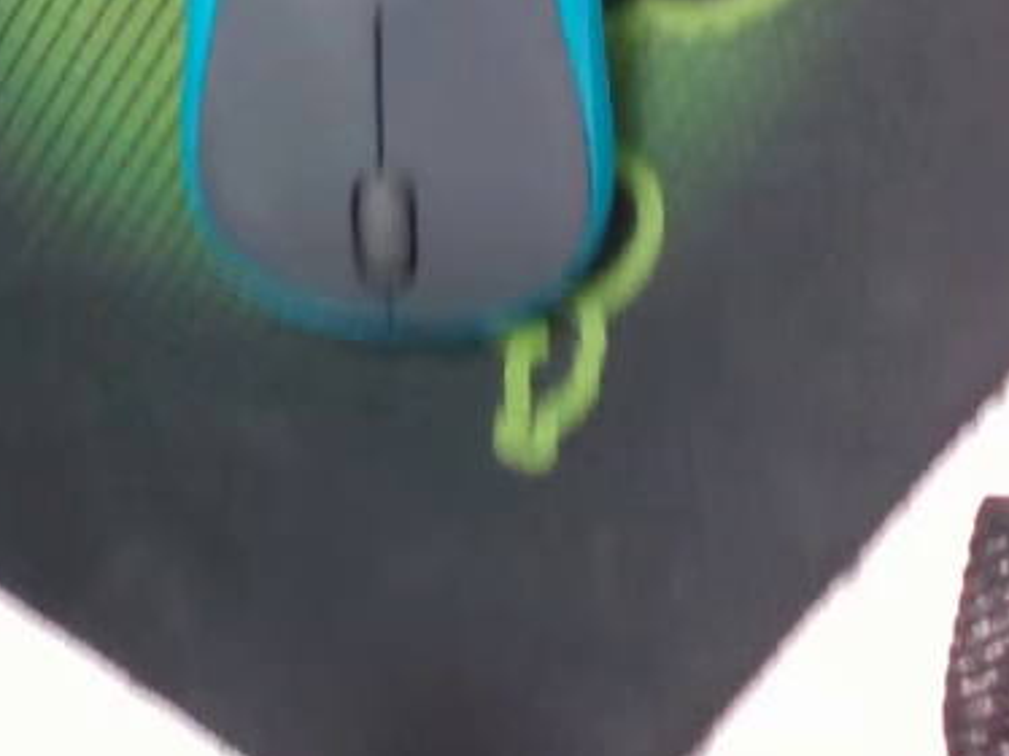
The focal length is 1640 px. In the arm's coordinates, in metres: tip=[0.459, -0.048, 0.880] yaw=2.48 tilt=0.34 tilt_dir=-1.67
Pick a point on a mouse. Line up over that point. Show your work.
Mouse: pixel (395, 9)
Where the gripper would land: (403, 339)
Offset right in the image ≈ -0.001 m
Offset up in the image ≈ 0.046 m
Image right, in the arm's axes = (cos(yaw), sin(yaw)) = (cos(2.48), sin(2.48)) = (-0.789, 0.614)
Image up, in the arm's axes = (-sin(yaw), cos(yaw)) = (-0.614, -0.789)
Move = offset right · image right + offset up · image up = -0.001 · (-0.789, 0.614) + 0.046 · (-0.614, -0.789) = (-0.027, -0.037) m
Target = tip + move = (0.459, -0.048) + (-0.027, -0.037) = (0.432, -0.085) m
Length of the move = √((-0.027)² + (-0.037)²) = 0.046 m
Lined up before the move (within 0.02 m)? 0.046 ≥ 0.02, so no
